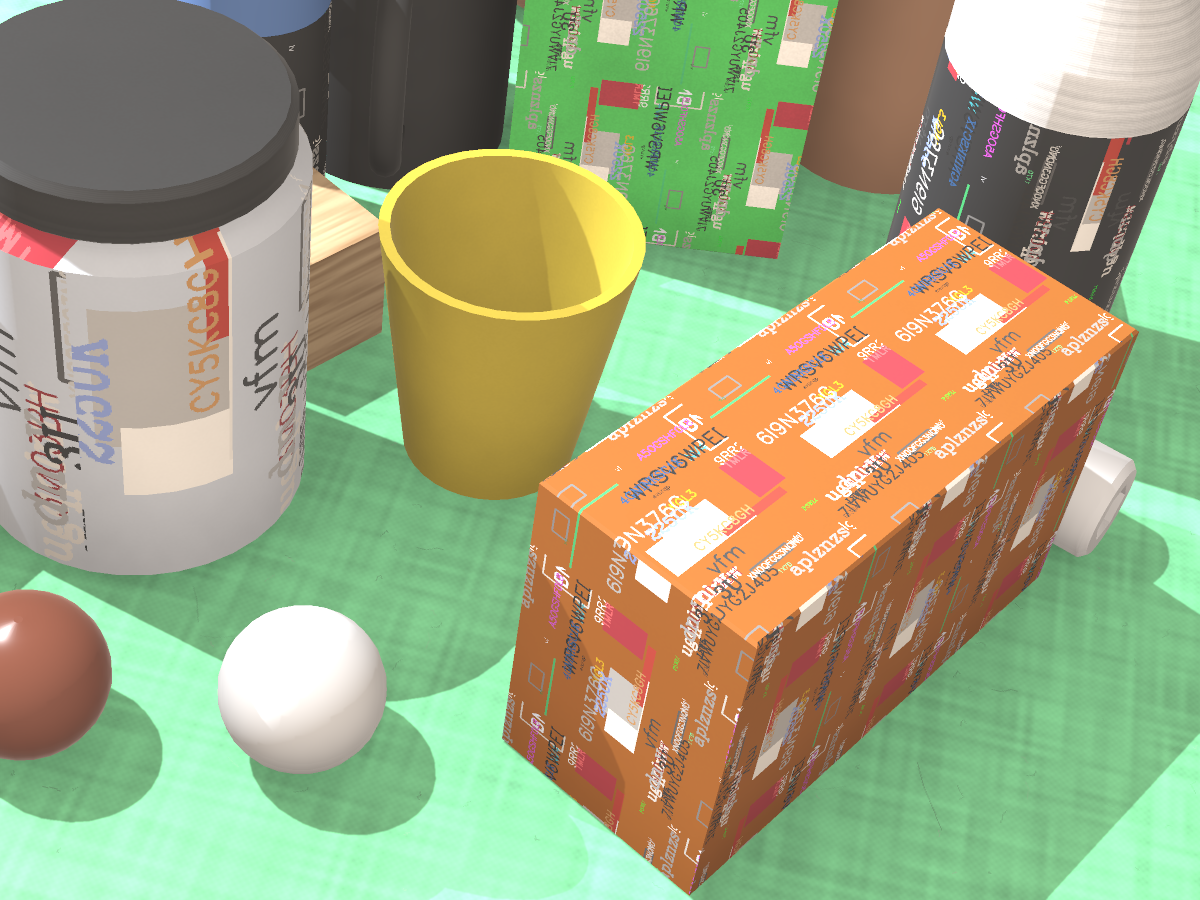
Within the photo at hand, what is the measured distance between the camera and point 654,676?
45.3 centimetres

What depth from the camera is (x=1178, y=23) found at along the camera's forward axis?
1.734 feet

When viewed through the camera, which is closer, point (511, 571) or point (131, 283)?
point (131, 283)

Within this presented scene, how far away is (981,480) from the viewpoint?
477mm

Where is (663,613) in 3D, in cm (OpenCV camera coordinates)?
(1.3, 3.5, 43.9)

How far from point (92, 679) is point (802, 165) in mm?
323

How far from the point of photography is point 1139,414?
0.628 m

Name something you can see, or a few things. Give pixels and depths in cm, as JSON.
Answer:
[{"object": "jar", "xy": [149, 284], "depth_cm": 46.1}, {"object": "ball", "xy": [302, 689], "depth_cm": 47.2}]

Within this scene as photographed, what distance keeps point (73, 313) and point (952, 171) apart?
0.791ft

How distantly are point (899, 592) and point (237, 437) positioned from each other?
0.165m

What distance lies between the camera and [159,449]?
1.633 feet

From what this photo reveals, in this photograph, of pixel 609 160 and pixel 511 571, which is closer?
pixel 511 571

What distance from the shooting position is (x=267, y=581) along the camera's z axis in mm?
539

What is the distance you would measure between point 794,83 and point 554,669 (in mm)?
217

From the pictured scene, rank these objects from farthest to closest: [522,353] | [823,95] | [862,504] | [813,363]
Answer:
1. [823,95]
2. [522,353]
3. [813,363]
4. [862,504]

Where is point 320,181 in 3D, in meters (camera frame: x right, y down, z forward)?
(-0.080, -0.077, 0.595)

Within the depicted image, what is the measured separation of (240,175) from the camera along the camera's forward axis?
0.459 metres

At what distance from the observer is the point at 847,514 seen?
451 mm
